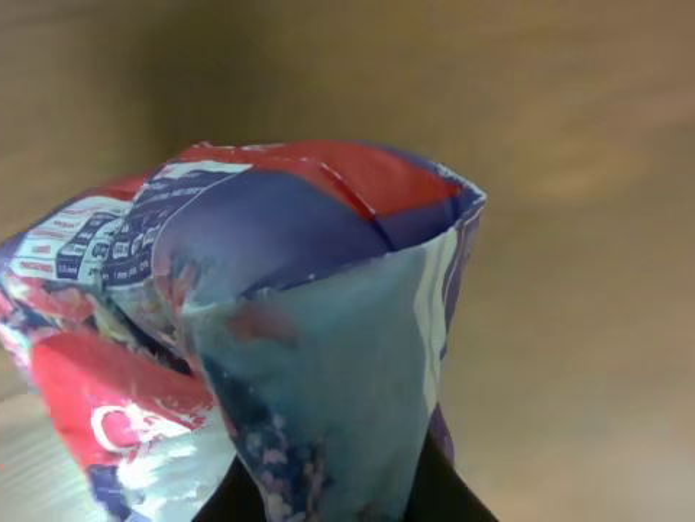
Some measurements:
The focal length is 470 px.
Query: Can you see whether point (488, 289) or point (13, 163) is farther from the camera? Tell me briefly.
Result: Point (488, 289), I'd say.
Query: Can you see whether point (236, 106) or point (558, 224) is farther from the camera? Tell me briefly.
Result: Point (558, 224), I'd say.
Query: How far from the camera would you say point (637, 126) is in inches? Tell me briefly.
Result: Approximately 13.3 in.
Query: Distance of point (689, 215) from the lens in inches? Tell me briefly.
Result: Looks like 14.2 in.
Query: Could you estimate how far point (601, 350) is from the camera in inches? Tell me briefly.
Result: Estimated at 13.7 in.
